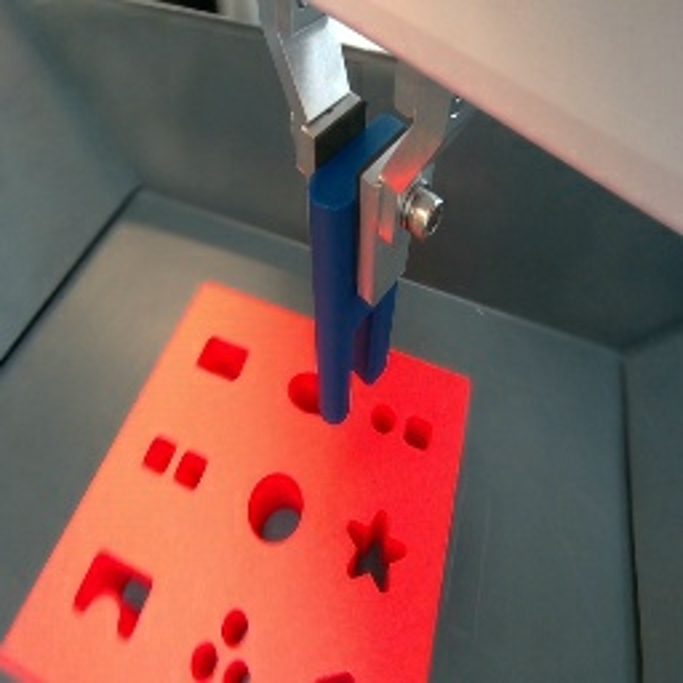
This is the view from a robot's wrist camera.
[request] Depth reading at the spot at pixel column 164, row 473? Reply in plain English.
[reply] The depth of the spot at pixel column 164, row 473 is 301 millimetres.
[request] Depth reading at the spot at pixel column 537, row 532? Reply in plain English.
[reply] The depth of the spot at pixel column 537, row 532 is 309 millimetres.
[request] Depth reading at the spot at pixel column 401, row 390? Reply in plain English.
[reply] The depth of the spot at pixel column 401, row 390 is 309 millimetres.
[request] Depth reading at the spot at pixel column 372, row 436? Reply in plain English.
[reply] The depth of the spot at pixel column 372, row 436 is 292 millimetres.
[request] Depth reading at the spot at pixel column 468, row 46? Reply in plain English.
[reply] The depth of the spot at pixel column 468, row 46 is 69 millimetres.
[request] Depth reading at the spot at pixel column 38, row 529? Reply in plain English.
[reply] The depth of the spot at pixel column 38, row 529 is 311 millimetres.
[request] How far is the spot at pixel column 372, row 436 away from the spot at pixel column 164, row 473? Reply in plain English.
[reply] Straight-line distance, the spot at pixel column 372, row 436 to the spot at pixel column 164, row 473: 152 millimetres.
